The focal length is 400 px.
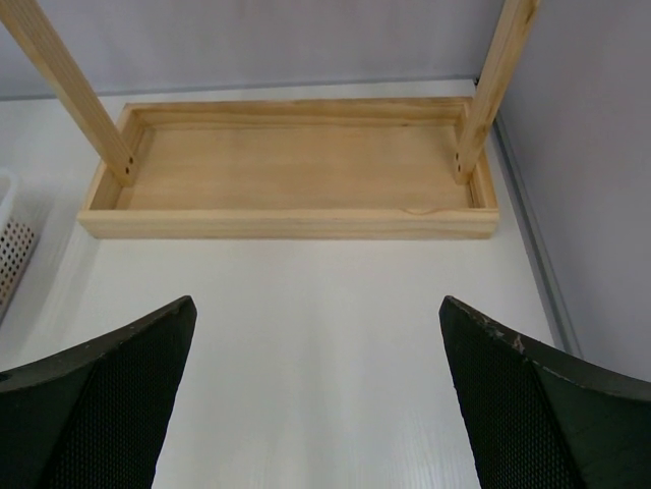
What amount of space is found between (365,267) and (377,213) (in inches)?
2.90

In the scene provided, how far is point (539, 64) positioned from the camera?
580mm

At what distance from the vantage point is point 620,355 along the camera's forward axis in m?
0.42

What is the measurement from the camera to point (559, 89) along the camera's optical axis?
0.53 metres

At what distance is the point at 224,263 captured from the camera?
549mm

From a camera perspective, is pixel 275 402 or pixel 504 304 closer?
pixel 275 402

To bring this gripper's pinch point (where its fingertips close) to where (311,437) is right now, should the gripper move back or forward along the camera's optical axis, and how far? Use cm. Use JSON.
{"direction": "forward", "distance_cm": 28.2}

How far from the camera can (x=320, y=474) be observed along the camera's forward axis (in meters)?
0.41

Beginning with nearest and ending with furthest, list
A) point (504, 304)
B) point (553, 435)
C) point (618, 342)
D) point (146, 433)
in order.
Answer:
point (553, 435)
point (146, 433)
point (618, 342)
point (504, 304)

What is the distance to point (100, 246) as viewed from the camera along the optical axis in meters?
0.57

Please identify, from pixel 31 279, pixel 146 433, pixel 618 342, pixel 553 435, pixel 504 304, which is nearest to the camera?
pixel 553 435

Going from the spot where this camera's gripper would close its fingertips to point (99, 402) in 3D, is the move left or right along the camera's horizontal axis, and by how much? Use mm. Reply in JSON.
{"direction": "left", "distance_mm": 45}

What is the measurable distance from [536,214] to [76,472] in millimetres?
638

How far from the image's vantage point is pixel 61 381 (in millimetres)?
73

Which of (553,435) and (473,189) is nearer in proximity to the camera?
(553,435)

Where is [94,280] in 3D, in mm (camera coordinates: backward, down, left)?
(-545, 45, 319)

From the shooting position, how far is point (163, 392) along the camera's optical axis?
11.8 centimetres

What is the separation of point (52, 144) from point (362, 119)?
1.782ft

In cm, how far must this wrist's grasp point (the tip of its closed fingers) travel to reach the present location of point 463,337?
5.3

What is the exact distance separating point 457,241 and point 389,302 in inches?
5.25

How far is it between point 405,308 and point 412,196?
0.18 m

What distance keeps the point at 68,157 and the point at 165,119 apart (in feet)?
0.59

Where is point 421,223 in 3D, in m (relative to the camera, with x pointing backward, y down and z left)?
(-0.523, -0.032, -0.126)

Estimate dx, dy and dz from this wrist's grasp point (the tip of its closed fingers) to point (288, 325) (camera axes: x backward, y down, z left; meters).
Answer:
(-0.349, 0.077, 0.043)

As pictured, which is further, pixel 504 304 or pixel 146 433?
pixel 504 304

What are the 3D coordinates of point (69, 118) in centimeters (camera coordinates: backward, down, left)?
(-72.5, -23.7, 47.1)

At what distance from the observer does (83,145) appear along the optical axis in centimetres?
68.7
